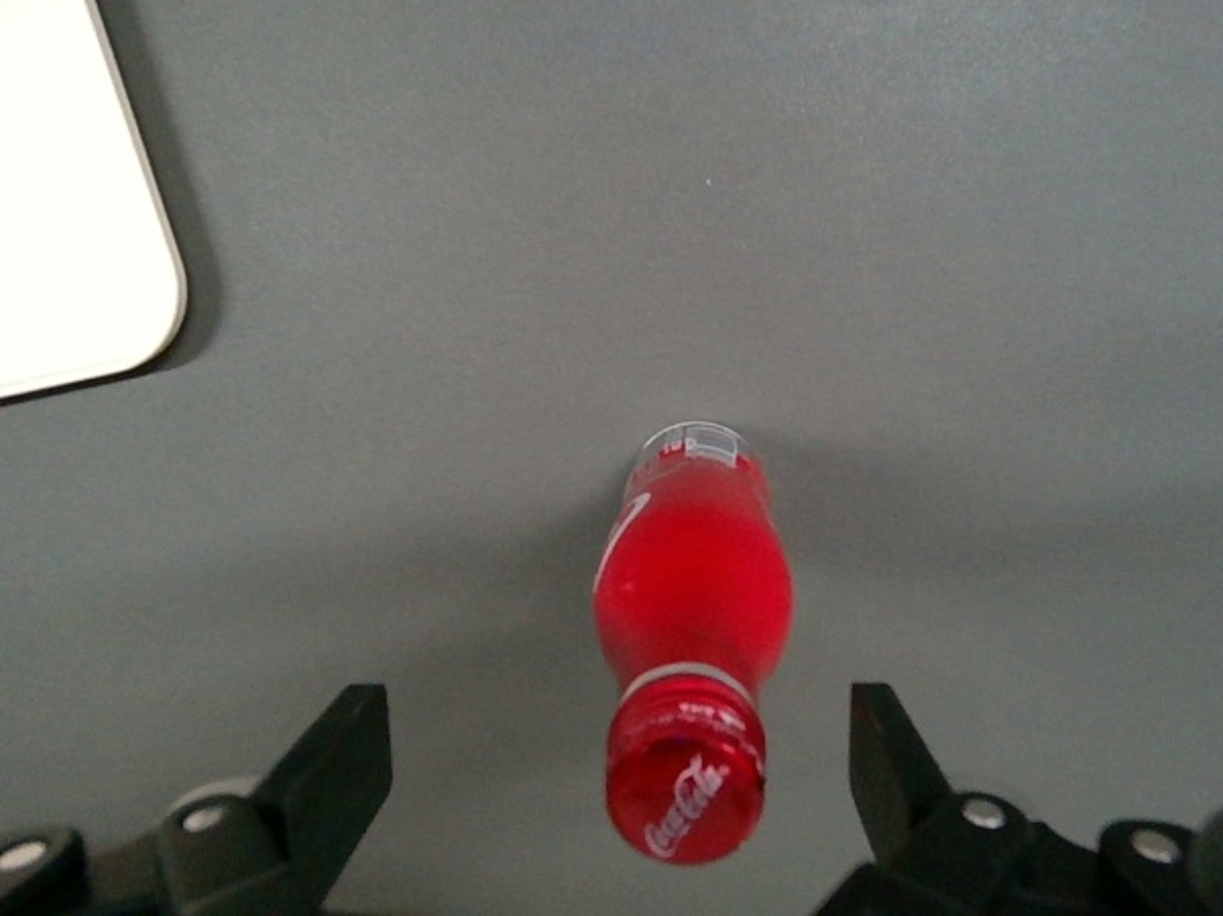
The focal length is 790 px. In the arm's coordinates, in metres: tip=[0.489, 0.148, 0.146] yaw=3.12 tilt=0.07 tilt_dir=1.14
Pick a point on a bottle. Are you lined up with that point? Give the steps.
Bottle: at (690, 634)
Spot straight below the gripper: (611, 698)
Gap right in the picture ~ 0.016 m
Gap up in the picture ~ 0.013 m
Picture right, in the arm's axes = (cos(yaw), sin(yaw)) = (cos(3.12), sin(3.12)) = (-1.000, 0.022)
Picture up, in the arm's axes = (-sin(yaw), cos(yaw)) = (-0.022, -1.000)
Move = gap right * picture right + gap up * picture up = 0.016 * (-1.000, 0.022) + 0.013 * (-0.022, -1.000) = (-0.016, -0.013) m
New position = tip + move = (0.489, 0.148) + (-0.016, -0.013) = (0.473, 0.135) m
Distance to move = sqrt((-0.016)**2 + (-0.013)**2) = 0.021 m
Lined up (within 0.02 m)? 0.021 >= 0.02, so no
